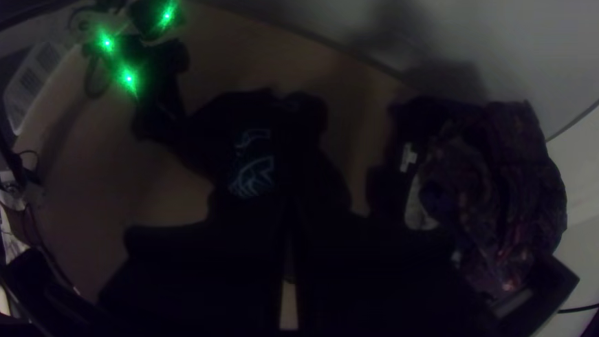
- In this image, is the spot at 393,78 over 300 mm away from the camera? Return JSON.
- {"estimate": true}
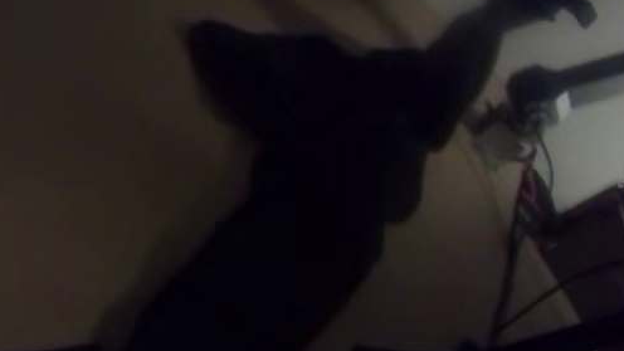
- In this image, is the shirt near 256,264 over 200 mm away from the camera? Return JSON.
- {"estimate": true}
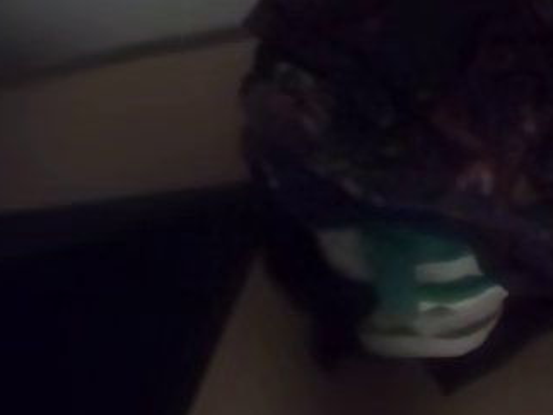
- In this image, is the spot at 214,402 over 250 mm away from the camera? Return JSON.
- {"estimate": true}
